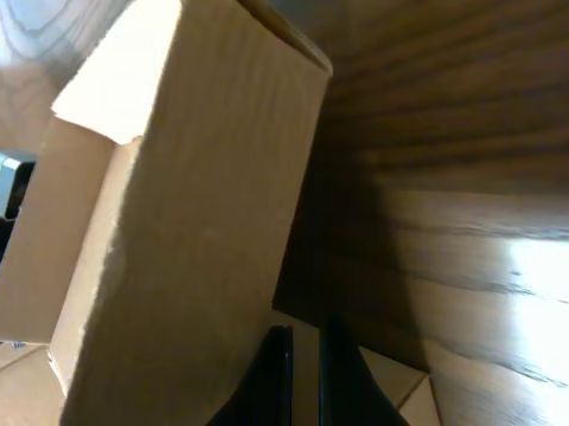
Estimate depth: pixel (16, 143). (in mm) -> 820
How far away does the box wall at pixel (177, 214) sit from the point where this was shot, in mm? -> 82
Depth order question: does pixel (567, 185) come after pixel (443, 238) going away from the camera? (Y/N) -> N.
Looking at this photo, what's the depth of pixel (166, 392), in mm? -> 87
What's the depth of pixel (470, 92) in this frame, in mm? -> 82
